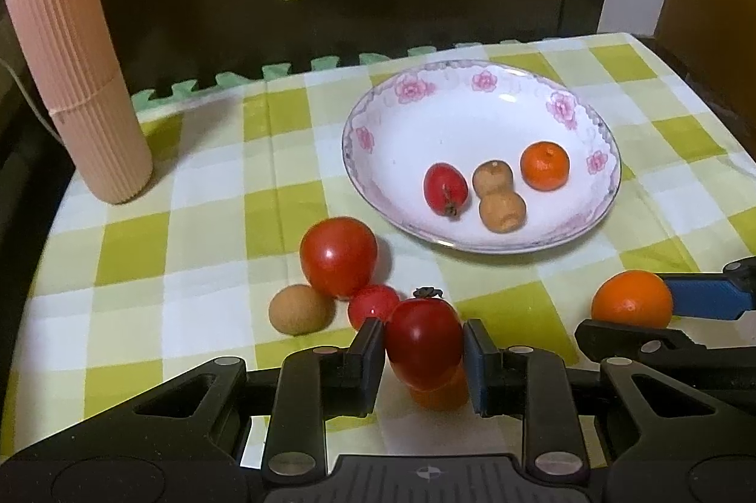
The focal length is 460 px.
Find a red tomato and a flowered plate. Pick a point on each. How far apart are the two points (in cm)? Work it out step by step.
Red tomato: pixel (339, 249), depth ≈ 22.6 cm
Flowered plate: pixel (460, 113), depth ≈ 34.1 cm
Offset across the image ≈ 12.1 cm
Depth offset = 34.1 - 22.6 = 11.5 cm
Distance = sqrt(offset across the image^2 + depth offset^2) = sqrt(12.1^2 + 11.5^2) = 16.7 cm
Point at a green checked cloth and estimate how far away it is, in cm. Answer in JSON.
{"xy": [164, 282], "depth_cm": 24.5}
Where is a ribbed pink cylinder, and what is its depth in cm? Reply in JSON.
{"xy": [101, 154], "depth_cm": 24.1}
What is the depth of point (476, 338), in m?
0.127
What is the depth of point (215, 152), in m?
0.319
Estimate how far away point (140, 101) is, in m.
0.357
